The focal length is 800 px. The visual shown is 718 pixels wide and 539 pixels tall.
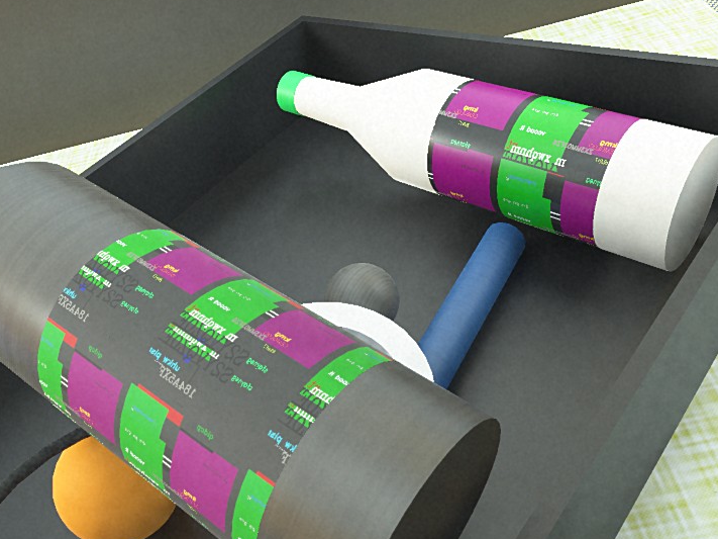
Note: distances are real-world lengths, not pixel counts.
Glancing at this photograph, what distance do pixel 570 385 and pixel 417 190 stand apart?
0.683 feet

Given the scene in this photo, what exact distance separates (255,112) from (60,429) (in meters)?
0.30

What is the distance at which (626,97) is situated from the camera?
520mm

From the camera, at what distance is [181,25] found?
2.504 ft

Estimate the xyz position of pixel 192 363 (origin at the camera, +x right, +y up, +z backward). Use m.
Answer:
(-0.057, -0.032, -0.270)

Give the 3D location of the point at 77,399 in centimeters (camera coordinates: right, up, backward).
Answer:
(-10.5, -4.8, -29.4)

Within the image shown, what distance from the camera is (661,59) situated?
490mm

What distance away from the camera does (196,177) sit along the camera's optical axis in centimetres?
61.9

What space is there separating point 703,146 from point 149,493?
1.060ft

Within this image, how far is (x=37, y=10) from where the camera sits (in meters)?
0.74

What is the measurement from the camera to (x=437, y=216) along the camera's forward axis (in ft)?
1.77

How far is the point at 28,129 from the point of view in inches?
32.14

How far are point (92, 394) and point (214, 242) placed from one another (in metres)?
0.30

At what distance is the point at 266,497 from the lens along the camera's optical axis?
0.815ft

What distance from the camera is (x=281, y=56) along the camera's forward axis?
0.66 metres

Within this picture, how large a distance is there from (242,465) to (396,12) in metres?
0.61

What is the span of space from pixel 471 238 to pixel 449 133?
0.243 feet

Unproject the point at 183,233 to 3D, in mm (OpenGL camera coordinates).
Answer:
(-132, 27, -595)

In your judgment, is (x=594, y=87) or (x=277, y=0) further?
(x=277, y=0)
